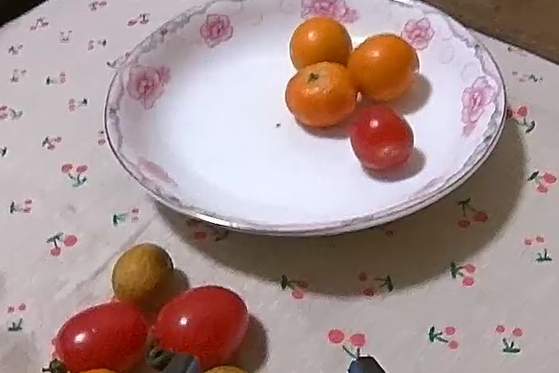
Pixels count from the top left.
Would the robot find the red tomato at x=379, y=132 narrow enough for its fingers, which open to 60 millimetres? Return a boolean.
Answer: true
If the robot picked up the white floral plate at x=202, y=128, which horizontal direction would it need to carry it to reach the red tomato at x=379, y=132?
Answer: right
